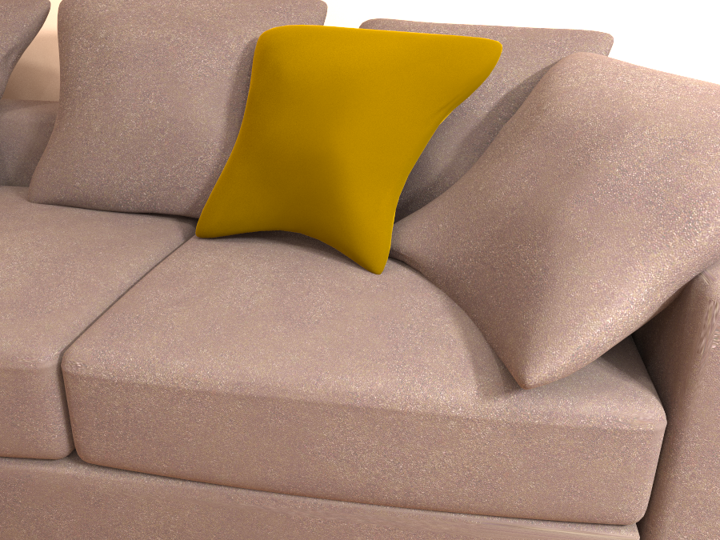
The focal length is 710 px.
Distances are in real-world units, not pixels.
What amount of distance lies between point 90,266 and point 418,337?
29.7 inches

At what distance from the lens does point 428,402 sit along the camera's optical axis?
114 centimetres

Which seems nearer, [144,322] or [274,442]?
[274,442]

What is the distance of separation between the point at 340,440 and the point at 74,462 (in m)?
0.53

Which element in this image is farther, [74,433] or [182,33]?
[182,33]

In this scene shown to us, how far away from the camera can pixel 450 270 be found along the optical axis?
138cm

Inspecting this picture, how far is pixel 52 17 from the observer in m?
2.47

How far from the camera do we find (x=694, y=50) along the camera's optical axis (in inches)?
87.2

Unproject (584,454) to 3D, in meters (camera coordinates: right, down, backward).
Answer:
(0.36, 0.30, -1.13)

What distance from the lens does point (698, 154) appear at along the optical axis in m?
1.09

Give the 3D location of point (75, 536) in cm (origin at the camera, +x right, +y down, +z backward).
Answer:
(-55, 51, -137)

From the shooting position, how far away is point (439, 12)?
2280 millimetres

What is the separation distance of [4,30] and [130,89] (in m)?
0.59

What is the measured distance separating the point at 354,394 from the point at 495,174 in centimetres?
53

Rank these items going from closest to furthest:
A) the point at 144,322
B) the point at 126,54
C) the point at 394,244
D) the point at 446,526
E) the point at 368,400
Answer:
the point at 368,400
the point at 446,526
the point at 144,322
the point at 394,244
the point at 126,54

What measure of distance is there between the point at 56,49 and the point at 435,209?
1.72m

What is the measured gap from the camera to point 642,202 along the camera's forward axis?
3.60ft

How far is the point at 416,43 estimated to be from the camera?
1552mm

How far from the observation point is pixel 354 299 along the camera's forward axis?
137 centimetres

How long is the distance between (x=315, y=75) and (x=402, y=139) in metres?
0.24

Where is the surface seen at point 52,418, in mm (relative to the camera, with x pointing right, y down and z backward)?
(-552, 267, -1272)

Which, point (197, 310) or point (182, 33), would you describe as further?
point (182, 33)

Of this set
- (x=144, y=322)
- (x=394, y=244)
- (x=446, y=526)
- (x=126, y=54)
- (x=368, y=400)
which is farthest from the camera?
(x=126, y=54)
